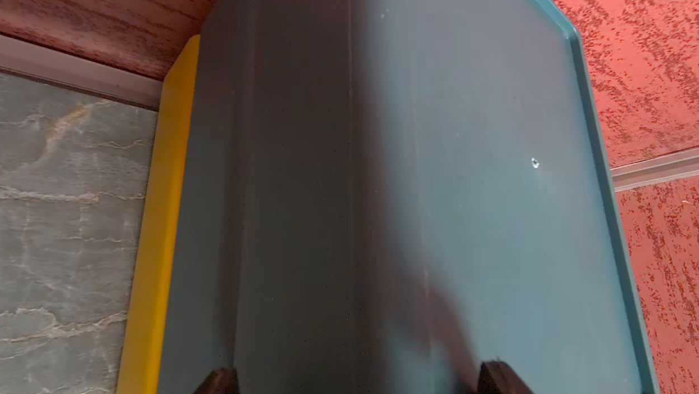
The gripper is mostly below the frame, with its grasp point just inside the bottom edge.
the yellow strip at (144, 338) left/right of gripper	left
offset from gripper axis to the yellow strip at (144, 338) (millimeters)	left 110, then down 72
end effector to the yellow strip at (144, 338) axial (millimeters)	74
